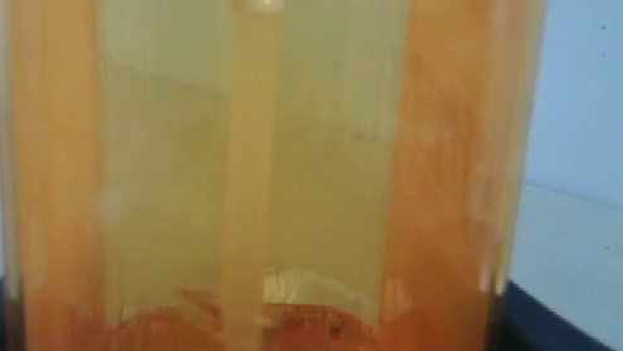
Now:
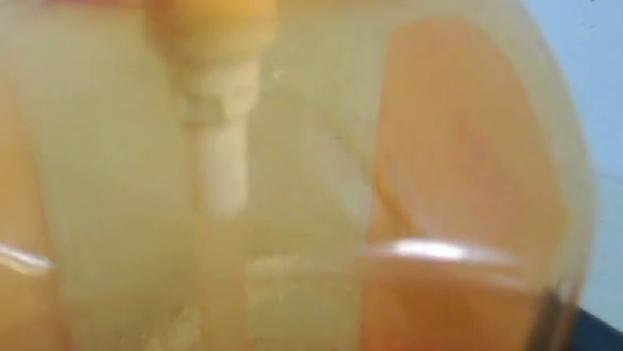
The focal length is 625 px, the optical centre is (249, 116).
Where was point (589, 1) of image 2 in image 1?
[603, 35]
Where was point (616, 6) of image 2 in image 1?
out of view
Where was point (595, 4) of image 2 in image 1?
[610, 37]
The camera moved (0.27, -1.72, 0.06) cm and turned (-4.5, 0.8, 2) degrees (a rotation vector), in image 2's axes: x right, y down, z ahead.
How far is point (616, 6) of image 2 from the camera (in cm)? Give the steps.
Match in image 1: out of view, so can't triangulate
Depth ≈ 35.8 cm
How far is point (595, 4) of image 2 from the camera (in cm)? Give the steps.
Match in image 1: (610, 37)
Lens distortion: small
Without the rotation = (610, 37) rotated by (4.5, -0.8, -2) degrees = (600, -25)
Parallax in y = -25 − 4 = -29 px
Pixels from centre = -25 − 116 = -141 px
Depth = (focal length × move down − pixels from centre × move ahead) ÷ parallax = (625 × (-1.72) − (-141) × 0.06) ÷ (-29) = (-1075 − (-8.46)) ÷ (-29) = -1066.54 ÷ (-29) = 36.8 cm
